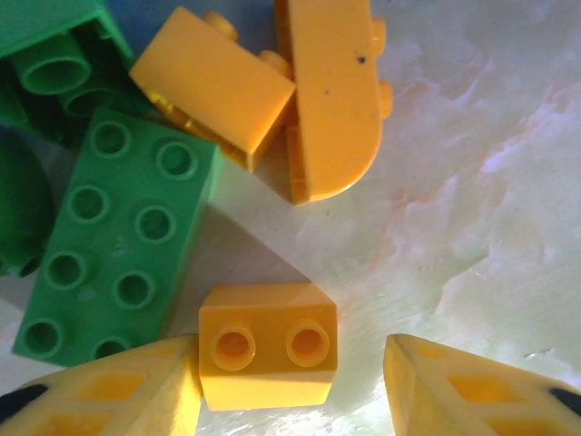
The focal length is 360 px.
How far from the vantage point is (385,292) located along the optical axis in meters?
0.113

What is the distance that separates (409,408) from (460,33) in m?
0.115

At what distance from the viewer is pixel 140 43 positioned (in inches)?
4.20

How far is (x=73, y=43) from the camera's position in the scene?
0.226 ft

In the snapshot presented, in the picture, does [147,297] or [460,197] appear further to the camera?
[460,197]

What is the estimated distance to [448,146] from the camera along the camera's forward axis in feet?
0.383

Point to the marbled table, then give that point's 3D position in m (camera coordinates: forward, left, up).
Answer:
[472, 182], at (0.117, -0.060, 0.012)

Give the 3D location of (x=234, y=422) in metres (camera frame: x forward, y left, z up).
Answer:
(0.107, 0.017, -0.062)

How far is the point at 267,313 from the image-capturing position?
0.275ft

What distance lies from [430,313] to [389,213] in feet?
0.116

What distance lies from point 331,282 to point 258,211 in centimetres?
3.2

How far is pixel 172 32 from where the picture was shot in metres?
0.077

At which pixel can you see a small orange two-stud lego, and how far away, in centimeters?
(268, 343), 8.3 centimeters

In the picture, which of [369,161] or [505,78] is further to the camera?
[505,78]

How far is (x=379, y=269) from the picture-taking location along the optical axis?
0.113 metres

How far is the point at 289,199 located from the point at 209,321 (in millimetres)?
45

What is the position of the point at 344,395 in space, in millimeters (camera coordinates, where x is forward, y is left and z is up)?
(111, -17, -56)

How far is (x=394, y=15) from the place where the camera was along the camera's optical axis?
116 mm
